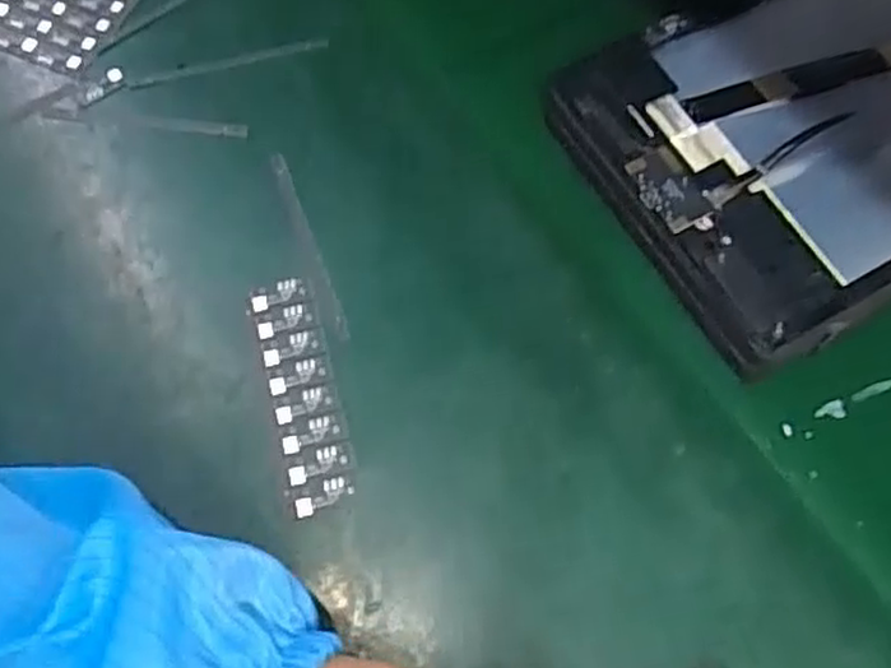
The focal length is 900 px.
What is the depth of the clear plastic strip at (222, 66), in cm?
43.1
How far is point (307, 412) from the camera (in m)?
0.351
